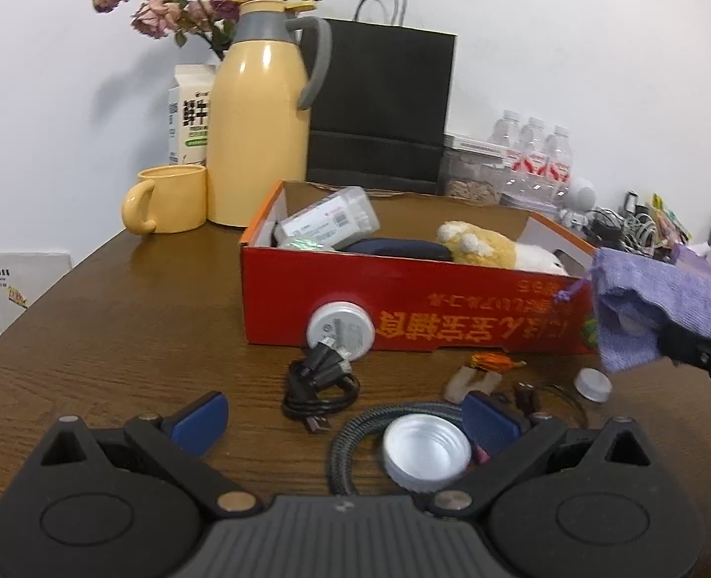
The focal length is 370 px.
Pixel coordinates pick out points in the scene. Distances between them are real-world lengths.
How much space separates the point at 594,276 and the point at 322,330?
172 millimetres

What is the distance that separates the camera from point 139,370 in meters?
0.200

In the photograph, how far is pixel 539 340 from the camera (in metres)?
0.257

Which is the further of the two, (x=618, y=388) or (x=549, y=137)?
(x=549, y=137)

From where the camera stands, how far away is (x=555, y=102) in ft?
2.094

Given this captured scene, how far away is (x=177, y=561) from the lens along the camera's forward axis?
0.127 ft

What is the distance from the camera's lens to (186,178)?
408mm

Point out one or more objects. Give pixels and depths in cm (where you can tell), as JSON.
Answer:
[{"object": "round tin", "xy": [341, 330], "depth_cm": 22.2}, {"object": "metal lid", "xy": [426, 455], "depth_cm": 15.4}, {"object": "yellow thermos", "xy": [259, 121], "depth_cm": 40.4}, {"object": "small white cap", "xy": [592, 384], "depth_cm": 22.0}, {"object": "dark case", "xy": [397, 247]}, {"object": "plush toy", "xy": [486, 245], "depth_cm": 29.3}]

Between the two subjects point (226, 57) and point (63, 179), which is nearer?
point (226, 57)

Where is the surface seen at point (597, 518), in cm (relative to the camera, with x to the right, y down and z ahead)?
(4.3, 3.9, 4.5)

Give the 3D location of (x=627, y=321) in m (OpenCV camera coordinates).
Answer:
(0.165, 0.018, 0.178)

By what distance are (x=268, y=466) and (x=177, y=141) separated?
19.23 inches

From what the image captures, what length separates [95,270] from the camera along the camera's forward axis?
0.316 metres

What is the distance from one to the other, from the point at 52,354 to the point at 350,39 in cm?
57.7

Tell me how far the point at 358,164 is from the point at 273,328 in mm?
417

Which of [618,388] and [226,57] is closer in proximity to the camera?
[618,388]

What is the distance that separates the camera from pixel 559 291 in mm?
235

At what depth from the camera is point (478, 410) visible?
12.2cm
